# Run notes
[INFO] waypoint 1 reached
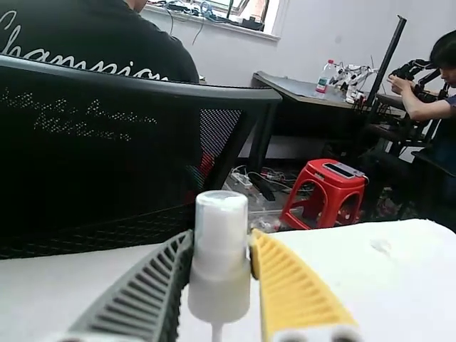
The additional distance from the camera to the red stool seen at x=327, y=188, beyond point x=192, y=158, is 1.042 metres.
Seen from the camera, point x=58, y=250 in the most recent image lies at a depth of 0.491 metres.
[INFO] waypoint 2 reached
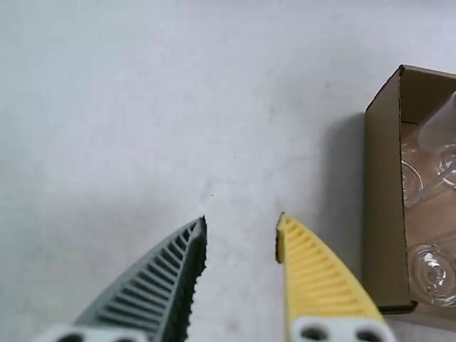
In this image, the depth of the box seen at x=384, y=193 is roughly 0.198 metres.
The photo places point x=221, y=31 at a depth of 0.292 metres.
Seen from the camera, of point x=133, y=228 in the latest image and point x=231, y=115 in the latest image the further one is point x=231, y=115 in the latest image.
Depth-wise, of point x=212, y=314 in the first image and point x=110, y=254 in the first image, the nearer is point x=212, y=314 in the first image.
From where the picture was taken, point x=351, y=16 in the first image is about 2.169 metres away.
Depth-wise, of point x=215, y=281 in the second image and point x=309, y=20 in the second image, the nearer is point x=215, y=281 in the second image.
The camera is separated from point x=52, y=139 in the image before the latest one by 0.376 metres.
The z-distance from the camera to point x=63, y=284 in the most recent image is 0.186 metres.
